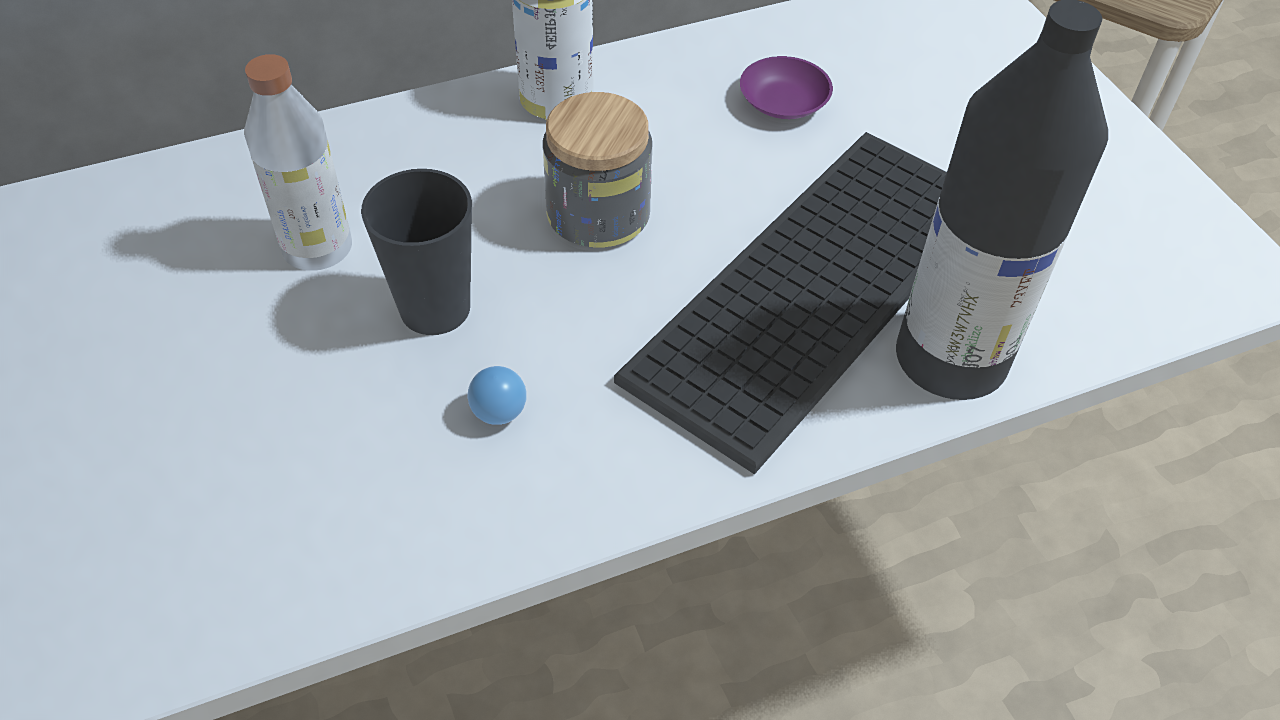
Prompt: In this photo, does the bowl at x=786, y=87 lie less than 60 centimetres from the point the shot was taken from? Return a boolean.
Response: false

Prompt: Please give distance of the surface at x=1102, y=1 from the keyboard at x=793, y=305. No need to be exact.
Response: around 84 centimetres

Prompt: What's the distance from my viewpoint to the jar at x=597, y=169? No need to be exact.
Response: around 91 centimetres

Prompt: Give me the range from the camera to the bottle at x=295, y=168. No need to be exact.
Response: around 87 centimetres

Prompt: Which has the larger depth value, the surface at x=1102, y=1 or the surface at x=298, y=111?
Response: the surface at x=1102, y=1

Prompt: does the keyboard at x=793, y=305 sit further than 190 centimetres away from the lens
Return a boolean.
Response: false

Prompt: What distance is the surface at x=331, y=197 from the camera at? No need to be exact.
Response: around 92 centimetres

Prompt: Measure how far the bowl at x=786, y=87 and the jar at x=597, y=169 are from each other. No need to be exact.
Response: around 28 centimetres

